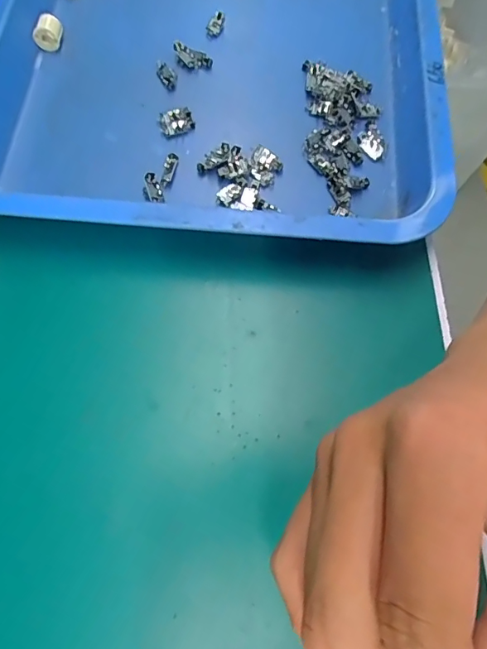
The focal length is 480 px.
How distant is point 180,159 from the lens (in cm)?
35.2

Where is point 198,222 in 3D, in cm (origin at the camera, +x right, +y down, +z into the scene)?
(-2.8, -6.4, 29.7)

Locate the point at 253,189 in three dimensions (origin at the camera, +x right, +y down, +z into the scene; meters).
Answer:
(0.007, -0.096, 0.342)

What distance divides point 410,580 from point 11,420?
270 millimetres

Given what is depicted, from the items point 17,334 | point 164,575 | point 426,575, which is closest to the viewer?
point 426,575

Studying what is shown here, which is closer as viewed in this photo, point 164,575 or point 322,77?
point 164,575

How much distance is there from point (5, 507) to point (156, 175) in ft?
0.780

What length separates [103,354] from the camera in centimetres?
33.5

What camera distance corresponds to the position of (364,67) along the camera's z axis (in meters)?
0.410

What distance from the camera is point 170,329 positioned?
0.344 metres

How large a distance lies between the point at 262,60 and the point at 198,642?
42.9 cm

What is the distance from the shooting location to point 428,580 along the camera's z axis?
104mm

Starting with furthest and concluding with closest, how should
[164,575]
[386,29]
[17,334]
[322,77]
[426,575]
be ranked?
[386,29]
[322,77]
[17,334]
[164,575]
[426,575]

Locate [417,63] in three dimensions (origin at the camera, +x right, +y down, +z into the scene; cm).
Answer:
(13.1, -19.7, 36.0)

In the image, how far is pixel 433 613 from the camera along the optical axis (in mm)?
102

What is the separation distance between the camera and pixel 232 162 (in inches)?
13.58

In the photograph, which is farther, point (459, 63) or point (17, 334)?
point (459, 63)

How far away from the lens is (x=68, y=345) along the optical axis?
12.93 inches

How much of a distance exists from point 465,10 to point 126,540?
144.0 centimetres

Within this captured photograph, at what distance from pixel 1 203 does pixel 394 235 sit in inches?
9.68

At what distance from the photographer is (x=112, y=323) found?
0.337m

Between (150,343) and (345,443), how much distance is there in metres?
0.224

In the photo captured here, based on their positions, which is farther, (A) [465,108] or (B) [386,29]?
(A) [465,108]
